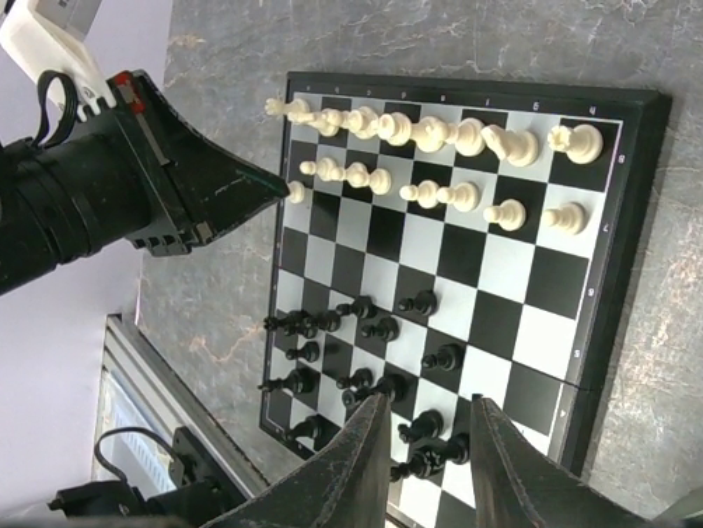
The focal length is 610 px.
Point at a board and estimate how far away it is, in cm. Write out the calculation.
Location: (528, 283)
Endpoints: (451, 435), (478, 81)
Span in pixels = sqrt((478 - 451)^2 + (435 - 81)^2) = 355 px
Actual span: about 20.2 cm
Depth = focal length * actual span / span in pixels = 610 * 20.2 / 355 = 34.7 cm
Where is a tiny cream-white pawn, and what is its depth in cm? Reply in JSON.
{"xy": [507, 213], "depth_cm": 30.8}
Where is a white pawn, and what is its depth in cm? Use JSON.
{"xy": [565, 217], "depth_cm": 28.5}
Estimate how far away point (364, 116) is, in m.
0.338
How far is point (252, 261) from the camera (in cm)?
52.0
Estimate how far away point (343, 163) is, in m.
0.405
